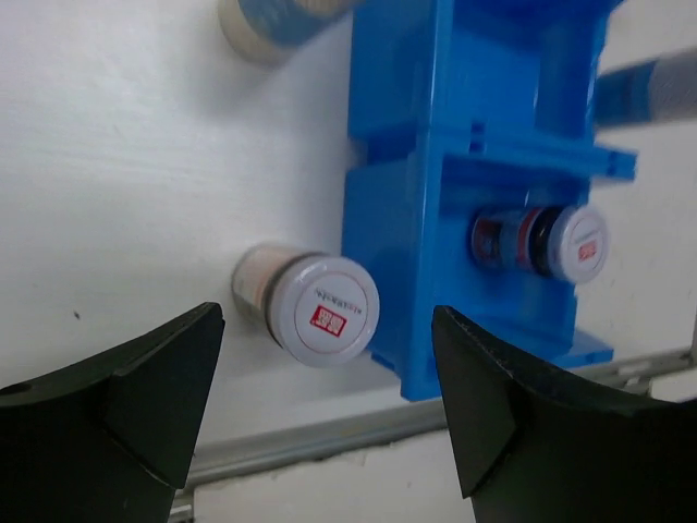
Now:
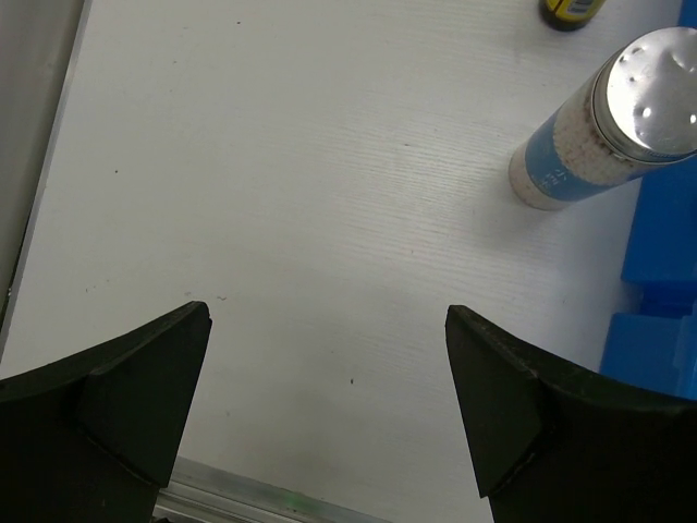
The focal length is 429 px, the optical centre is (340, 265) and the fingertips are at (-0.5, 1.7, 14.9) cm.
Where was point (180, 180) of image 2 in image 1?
out of view
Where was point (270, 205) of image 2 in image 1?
out of view
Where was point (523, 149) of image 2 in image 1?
out of view
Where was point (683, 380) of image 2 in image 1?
[416, 214]
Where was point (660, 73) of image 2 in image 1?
out of view
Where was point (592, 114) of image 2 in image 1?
out of view
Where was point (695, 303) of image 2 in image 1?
[417, 138]
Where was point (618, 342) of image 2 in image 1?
[355, 197]
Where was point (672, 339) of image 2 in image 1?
[401, 178]
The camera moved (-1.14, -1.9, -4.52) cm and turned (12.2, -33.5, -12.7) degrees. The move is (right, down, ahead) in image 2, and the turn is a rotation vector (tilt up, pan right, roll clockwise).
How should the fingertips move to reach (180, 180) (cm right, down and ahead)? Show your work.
In image 1: out of view, so can't triangulate
Depth by eye ≈ 36.6 cm
Right of the camera = (x - centre x) * depth / focal length = (180 - 340) * 36.6 / 429 = -13.7 cm
Down from the camera = (y - centre y) * depth / focal length = (180 - 265) * 36.6 / 429 = -7.3 cm
Offset = (right, down, depth) - fingertips = (-13.7, -7.3, 36.6) - (-0.5, 1.7, 14.9) = (-13.2, -9.0, 21.7) cm
If I closed now, would that point be between the fingertips? no
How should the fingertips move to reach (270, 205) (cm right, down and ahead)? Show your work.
In image 1: out of view, so can't triangulate
Depth by eye ≈ 35.5 cm
Right of the camera = (x - centre x) * depth / focal length = (270 - 340) * 35.5 / 429 = -5.8 cm
Down from the camera = (y - centre y) * depth / focal length = (205 - 265) * 35.5 / 429 = -5.0 cm
Offset = (right, down, depth) - fingertips = (-5.8, -5.0, 35.5) - (-0.5, 1.7, 14.9) = (-5.3, -6.7, 20.6) cm
If I closed now, would that point be between the fingertips? no
